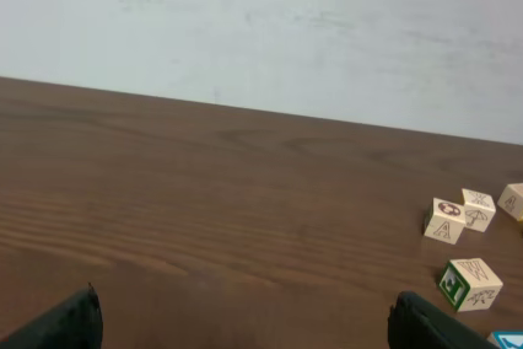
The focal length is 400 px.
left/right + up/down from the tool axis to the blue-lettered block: 7.1 inches right; 5.7 inches down
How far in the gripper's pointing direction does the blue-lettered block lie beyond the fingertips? 4.5 inches
